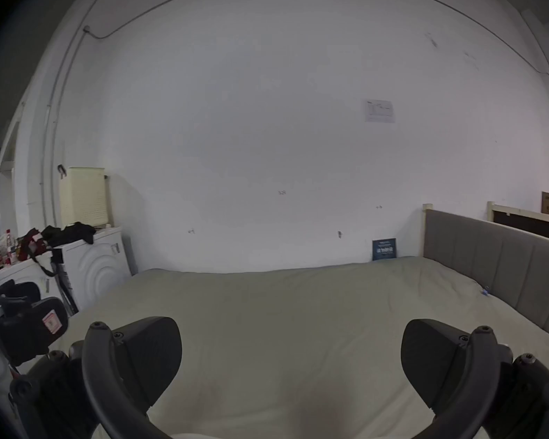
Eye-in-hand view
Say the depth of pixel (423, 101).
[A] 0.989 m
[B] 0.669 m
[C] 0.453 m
A
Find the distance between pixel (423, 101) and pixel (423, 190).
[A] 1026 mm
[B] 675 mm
B
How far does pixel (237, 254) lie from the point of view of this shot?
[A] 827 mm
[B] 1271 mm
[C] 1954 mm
B
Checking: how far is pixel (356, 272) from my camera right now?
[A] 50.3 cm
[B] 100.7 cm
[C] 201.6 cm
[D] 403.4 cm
B
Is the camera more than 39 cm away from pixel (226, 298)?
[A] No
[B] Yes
B
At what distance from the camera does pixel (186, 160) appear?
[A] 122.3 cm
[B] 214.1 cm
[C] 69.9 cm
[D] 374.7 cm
A
